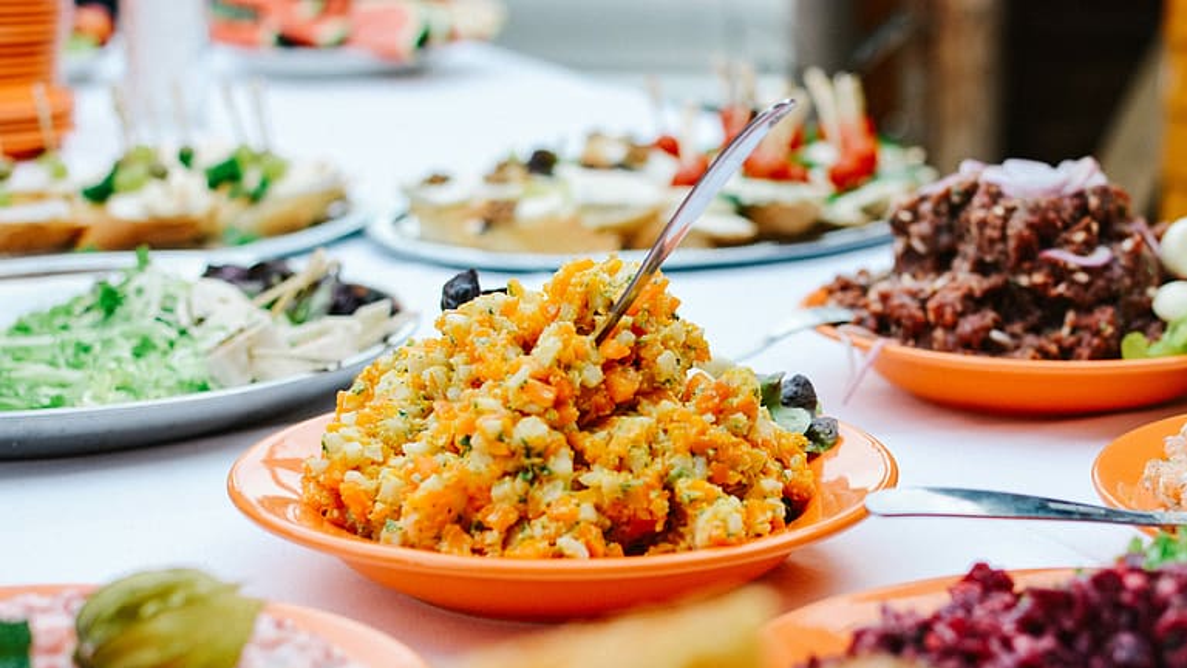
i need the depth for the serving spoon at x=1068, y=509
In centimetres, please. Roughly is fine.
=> 72
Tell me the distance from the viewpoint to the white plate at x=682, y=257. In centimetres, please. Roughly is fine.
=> 126
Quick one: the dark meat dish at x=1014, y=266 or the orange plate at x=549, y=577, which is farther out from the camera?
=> dark meat dish
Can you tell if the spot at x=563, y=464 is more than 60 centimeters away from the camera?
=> yes
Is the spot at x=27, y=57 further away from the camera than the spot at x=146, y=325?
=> yes
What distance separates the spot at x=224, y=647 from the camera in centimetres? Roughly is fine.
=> 60
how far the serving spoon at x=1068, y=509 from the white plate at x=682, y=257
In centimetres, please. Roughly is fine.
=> 58
